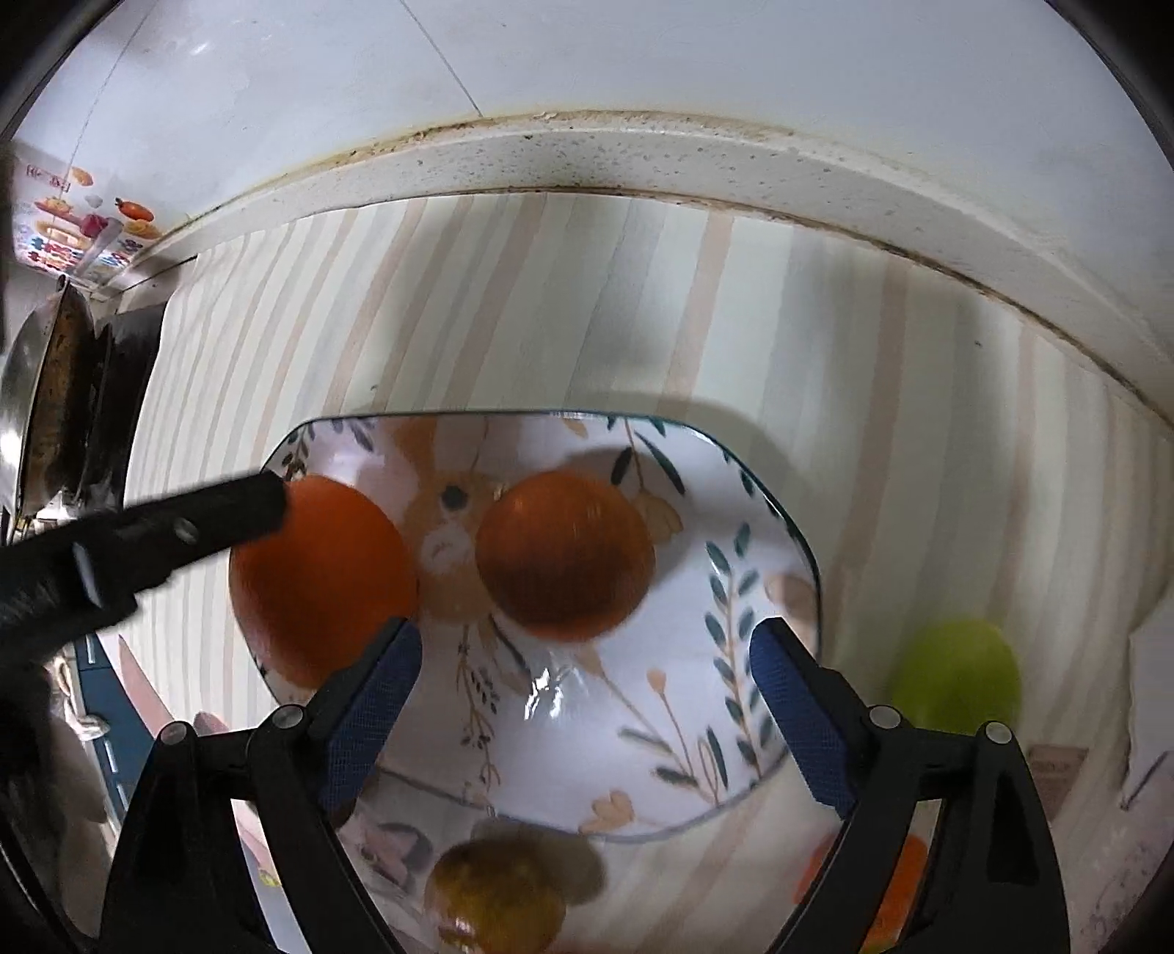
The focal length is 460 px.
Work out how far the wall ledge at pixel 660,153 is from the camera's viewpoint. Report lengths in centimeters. 15.5 centimeters.
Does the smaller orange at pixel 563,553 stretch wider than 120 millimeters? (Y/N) N.
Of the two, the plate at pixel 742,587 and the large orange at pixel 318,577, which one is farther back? The plate.
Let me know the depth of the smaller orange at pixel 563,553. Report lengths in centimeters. 12.1 centimeters.
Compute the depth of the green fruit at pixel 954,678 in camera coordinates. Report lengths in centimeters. 13.3 centimeters.
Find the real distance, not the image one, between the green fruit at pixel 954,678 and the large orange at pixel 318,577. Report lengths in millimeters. 248 millimeters.
